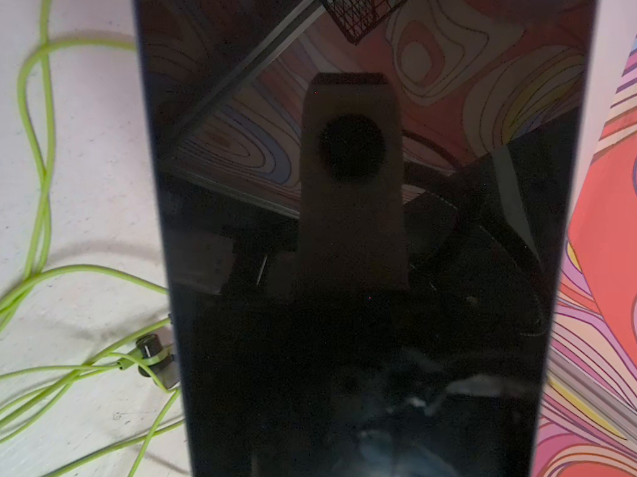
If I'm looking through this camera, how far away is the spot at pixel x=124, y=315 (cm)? Roughly 18.6 centimeters.
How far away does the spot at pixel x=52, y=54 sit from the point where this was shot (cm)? The depth is 13.2 centimeters.
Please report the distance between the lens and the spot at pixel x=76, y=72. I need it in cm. It's about 13.7 centimeters away.
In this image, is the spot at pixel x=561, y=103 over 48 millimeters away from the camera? Yes.
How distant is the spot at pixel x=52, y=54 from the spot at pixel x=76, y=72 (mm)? My estimate is 7 millimeters.
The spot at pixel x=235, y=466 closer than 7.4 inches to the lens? Yes.
